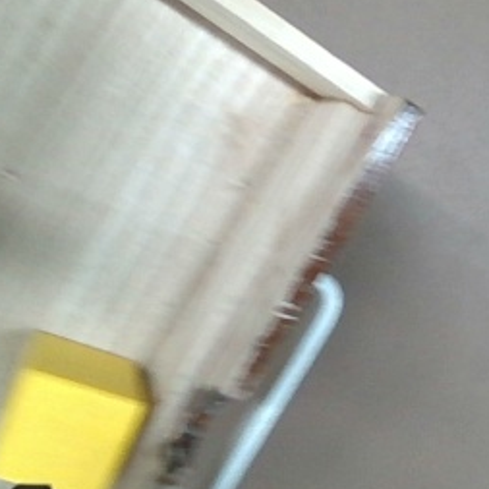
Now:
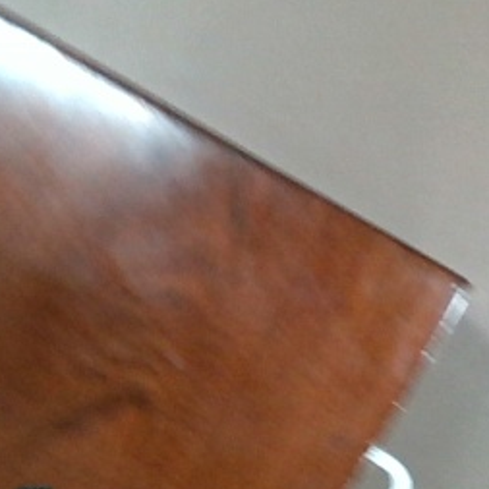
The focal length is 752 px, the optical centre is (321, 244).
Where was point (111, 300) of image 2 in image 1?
out of view
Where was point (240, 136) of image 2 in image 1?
out of view
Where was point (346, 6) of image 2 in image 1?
out of view
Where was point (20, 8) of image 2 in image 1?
out of view
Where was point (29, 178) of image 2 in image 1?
out of view
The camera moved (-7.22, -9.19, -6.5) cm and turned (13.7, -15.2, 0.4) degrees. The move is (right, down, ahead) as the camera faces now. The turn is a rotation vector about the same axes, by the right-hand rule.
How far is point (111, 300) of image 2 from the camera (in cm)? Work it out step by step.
Same point in image 1: out of view, so can't triangulate
Estimated depth: about 32.5 cm
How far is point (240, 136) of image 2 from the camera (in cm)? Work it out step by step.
Same point in image 1: out of view, so can't triangulate
Estimated depth: about 54.0 cm
